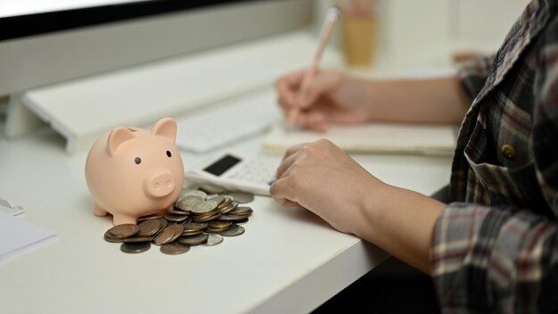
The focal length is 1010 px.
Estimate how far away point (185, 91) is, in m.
1.236
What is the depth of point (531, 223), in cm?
83.1
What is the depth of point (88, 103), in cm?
115.7
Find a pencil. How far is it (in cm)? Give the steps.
Pixel: (315, 60)
Edge pixels: (288, 128), (336, 6)
Size in the image = √((336 − 288)² + (128 − 6)²) = 131 px
Physical size ≈ 15.3 cm
Distance from the camera = focal length × physical size ÷ size in the image = 1010 × 15.3 ÷ 131 = 118.0 cm
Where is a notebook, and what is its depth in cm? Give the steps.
Pixel: (369, 138)
Edge pixels: (264, 138), (455, 138)
Size in the image = 455 − 264 = 191 px
Physical size ≈ 20.9 cm
Distance from the camera = focal length × physical size ÷ size in the image = 1010 × 20.9 ÷ 191 = 110.5 cm
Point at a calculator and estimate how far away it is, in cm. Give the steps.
Pixel: (237, 172)
Edge pixels: (185, 171), (274, 172)
Size in the image = √((274 − 185)² + (172 − 171)²) = 89 px
Physical size ≈ 8.8 cm
Distance from the camera = focal length × physical size ÷ size in the image = 1010 × 8.8 ÷ 89 = 99.9 cm
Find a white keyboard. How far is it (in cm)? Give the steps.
Pixel: (228, 121)
Edge pixels: (176, 141), (276, 103)
Size in the image = √((276 − 176)² + (141 − 103)²) = 107 px
Physical size ≈ 12.4 cm
Distance from the camera = focal length × physical size ÷ size in the image = 1010 × 12.4 ÷ 107 = 117.0 cm
